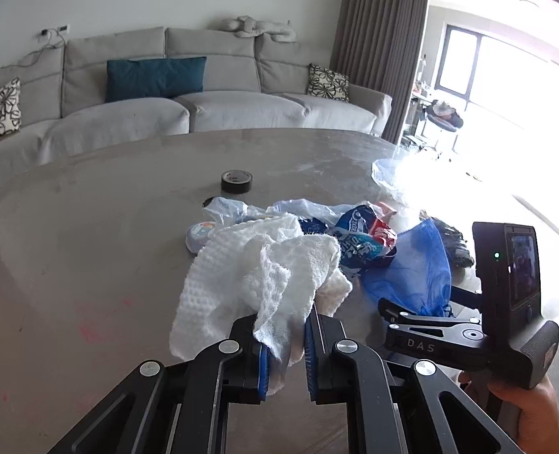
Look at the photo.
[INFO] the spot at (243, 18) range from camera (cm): 152.2
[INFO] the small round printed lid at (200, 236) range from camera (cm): 26.0
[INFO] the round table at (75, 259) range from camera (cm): 22.2
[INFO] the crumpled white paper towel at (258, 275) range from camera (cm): 10.7
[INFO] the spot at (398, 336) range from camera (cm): 15.6
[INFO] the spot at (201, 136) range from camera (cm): 60.7
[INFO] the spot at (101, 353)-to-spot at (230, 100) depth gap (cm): 111.1
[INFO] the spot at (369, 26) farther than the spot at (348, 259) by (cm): 163.4
